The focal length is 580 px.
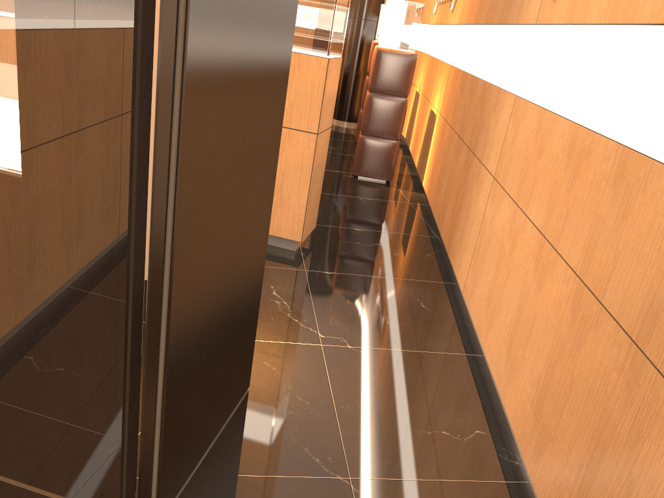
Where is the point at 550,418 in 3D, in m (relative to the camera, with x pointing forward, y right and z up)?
(2.26, 0.86, -0.66)

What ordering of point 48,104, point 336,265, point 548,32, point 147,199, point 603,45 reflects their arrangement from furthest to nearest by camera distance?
point 336,265
point 548,32
point 603,45
point 147,199
point 48,104

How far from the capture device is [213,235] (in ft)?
2.73

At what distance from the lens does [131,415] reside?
0.76m

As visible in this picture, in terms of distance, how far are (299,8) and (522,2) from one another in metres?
1.44

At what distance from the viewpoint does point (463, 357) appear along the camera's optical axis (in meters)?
3.37

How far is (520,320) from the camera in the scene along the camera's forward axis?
109 inches

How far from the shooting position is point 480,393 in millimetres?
3049

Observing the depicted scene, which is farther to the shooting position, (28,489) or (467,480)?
(467,480)

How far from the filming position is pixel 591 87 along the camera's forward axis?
2.41 m

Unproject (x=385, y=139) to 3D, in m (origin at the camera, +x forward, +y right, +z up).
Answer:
(6.66, 0.62, 1.27)

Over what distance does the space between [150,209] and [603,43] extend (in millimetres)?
2277

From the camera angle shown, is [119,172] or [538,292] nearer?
[119,172]

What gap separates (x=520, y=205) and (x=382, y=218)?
259 cm

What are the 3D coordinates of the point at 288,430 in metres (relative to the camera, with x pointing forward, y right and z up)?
(2.54, -0.19, -0.80)

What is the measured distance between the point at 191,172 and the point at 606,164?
6.15ft

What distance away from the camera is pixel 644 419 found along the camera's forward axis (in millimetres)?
1640

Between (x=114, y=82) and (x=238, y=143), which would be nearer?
(x=114, y=82)

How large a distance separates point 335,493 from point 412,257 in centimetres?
271

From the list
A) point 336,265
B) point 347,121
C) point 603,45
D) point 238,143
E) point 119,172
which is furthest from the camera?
point 347,121

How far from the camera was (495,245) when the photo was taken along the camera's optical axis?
338 centimetres

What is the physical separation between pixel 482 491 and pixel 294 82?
111 inches

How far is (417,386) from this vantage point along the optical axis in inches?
119
